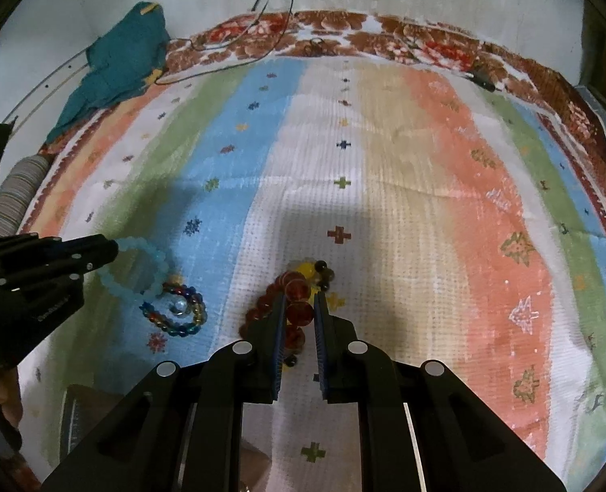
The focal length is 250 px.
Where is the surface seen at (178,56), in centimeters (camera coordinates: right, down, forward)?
(-40.0, -60.4, 54.2)

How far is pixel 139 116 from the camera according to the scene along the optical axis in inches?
15.18

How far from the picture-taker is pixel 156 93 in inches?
17.35

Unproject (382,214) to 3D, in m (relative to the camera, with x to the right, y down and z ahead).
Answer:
(0.071, -0.028, 0.215)

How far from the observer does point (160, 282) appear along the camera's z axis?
20.2cm

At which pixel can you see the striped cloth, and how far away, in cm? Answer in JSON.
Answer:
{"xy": [384, 148], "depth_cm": 26.1}

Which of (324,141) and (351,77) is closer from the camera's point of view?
(324,141)

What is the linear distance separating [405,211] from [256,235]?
0.450ft

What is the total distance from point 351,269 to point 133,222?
0.246 m

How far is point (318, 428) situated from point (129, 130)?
54.6cm

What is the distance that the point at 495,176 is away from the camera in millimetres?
234

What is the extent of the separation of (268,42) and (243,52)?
85 millimetres

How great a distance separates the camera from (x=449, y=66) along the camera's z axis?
421 mm

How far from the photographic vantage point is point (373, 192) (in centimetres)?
22.7

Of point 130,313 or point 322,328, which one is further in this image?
point 130,313

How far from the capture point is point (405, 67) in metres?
0.407

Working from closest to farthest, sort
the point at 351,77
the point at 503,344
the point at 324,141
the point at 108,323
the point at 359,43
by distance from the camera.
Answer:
the point at 503,344
the point at 108,323
the point at 324,141
the point at 351,77
the point at 359,43

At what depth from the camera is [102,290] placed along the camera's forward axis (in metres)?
0.195
